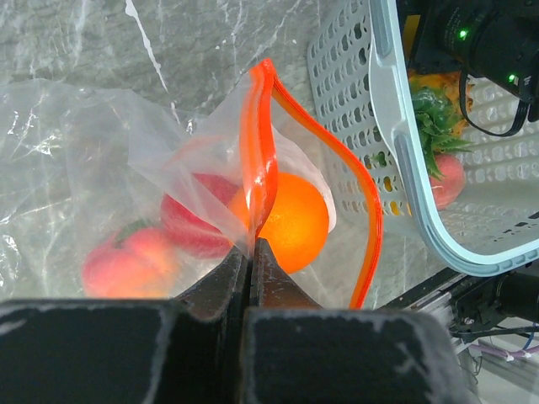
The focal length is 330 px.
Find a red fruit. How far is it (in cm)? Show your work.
Position in the image: (448, 188)
Edges: (447, 155), (447, 205)
Apparent span = 205 − 155 = 50 px
Physical span ≈ 5.9 cm
Depth = focal length × physical span ÷ apparent span = 330 × 5.9 ÷ 50 = 38.9 cm
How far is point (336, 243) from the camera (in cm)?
40.4
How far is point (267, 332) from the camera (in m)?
0.033
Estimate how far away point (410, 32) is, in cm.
30.0
